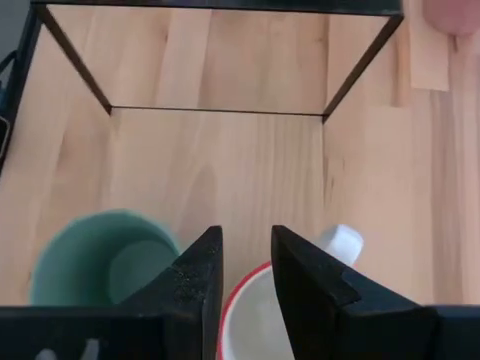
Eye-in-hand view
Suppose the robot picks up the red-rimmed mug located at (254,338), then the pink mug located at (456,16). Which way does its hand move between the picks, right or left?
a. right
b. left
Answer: a
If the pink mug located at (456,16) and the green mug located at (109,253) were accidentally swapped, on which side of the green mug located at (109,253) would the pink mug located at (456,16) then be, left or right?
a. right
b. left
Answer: b
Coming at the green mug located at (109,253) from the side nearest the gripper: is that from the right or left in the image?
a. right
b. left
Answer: a
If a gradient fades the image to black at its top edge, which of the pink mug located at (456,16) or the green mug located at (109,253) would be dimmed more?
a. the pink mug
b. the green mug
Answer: a
